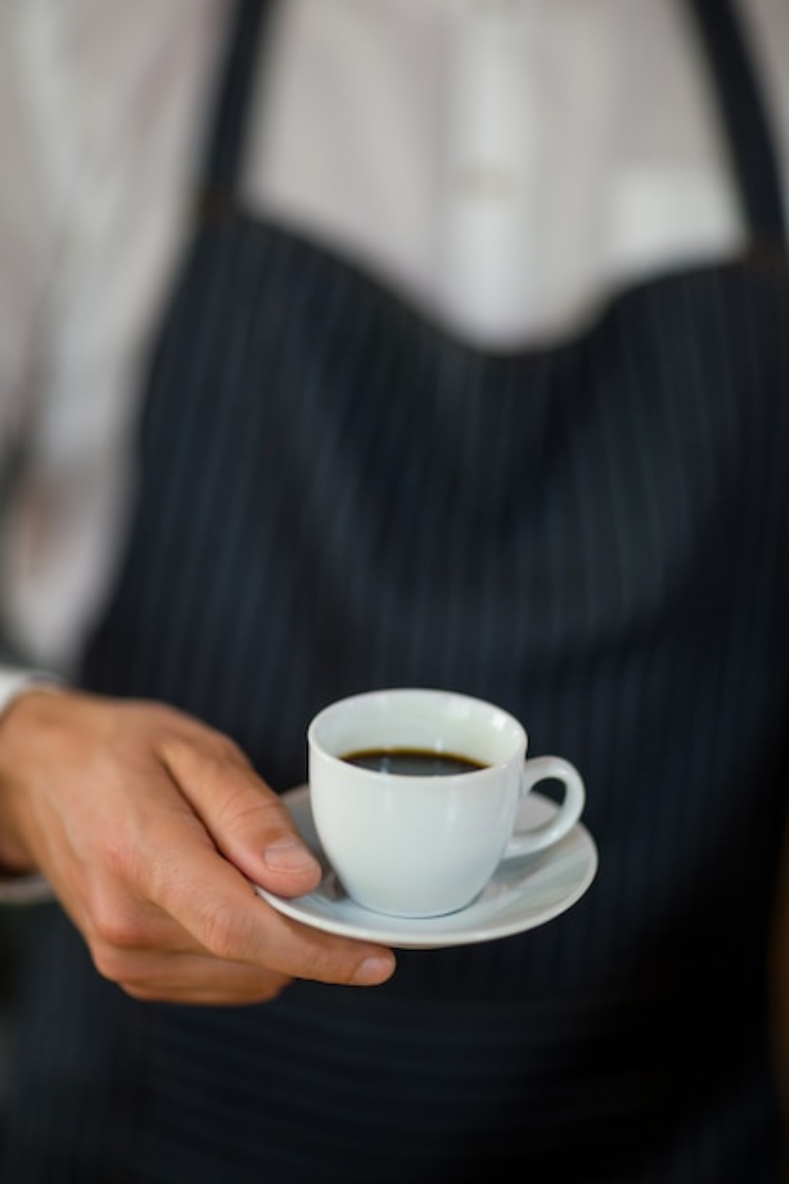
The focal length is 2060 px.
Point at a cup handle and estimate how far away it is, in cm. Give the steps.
Location: (562, 812)
Endpoints: (530, 853), (566, 761)
Size in the image = sqrt((566 - 530)**2 + (853 - 761)**2) = 99 px
Physical size ~ 3.5 cm
Depth = focal length * physical size / size in the image = 2060 * 3.5 / 99 = 72.8 cm
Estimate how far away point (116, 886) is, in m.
0.765
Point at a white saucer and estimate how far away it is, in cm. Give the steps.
Location: (475, 922)
Endpoints: (263, 899), (593, 876)
Size in the image = sqrt((593 - 263)**2 + (899 - 876)**2) = 331 px
Physical size ~ 11.3 cm
Depth = focal length * physical size / size in the image = 2060 * 11.3 / 331 = 70.3 cm
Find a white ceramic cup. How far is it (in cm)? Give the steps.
Location: (426, 810)
Endpoints: (311, 795), (583, 804)
Size in the image = sqrt((583 - 311)**2 + (804 - 795)**2) = 272 px
Physical size ~ 9.3 cm
Depth = focal length * physical size / size in the image = 2060 * 9.3 / 272 = 70.4 cm
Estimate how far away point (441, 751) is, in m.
0.740
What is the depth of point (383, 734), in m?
0.740
